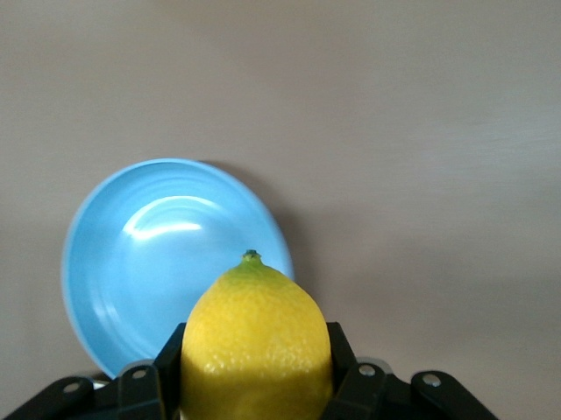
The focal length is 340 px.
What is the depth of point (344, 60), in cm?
24.9
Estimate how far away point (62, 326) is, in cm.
32.2
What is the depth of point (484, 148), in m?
0.233
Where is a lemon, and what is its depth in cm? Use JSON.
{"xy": [256, 350], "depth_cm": 10.7}
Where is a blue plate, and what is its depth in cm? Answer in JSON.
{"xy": [168, 223], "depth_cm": 28.1}
